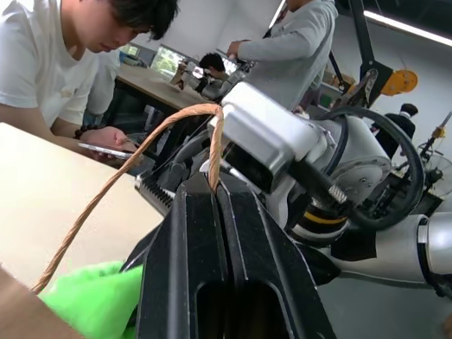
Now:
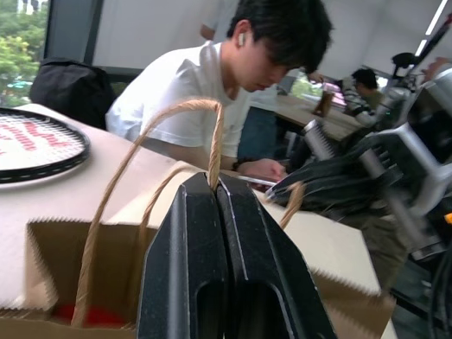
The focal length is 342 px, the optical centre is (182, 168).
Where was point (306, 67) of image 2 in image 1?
[153, 33]
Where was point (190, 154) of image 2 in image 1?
[20, 116]
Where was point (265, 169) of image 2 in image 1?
[109, 137]
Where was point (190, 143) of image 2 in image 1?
[20, 104]
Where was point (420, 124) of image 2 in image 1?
moved
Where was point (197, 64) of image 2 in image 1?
[30, 9]
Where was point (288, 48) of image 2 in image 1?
[133, 8]
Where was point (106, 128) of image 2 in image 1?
out of view
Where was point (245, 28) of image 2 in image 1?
out of view
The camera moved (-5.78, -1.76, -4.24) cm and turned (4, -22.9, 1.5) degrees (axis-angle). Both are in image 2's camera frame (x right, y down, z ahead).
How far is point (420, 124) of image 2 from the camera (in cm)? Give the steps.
Same point in image 1: it moved, so can't triangulate
Depth by eye ~ 20.3 cm
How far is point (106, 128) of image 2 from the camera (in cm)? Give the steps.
Same point in image 1: out of view, so can't triangulate
Depth by eye ~ 92.5 cm
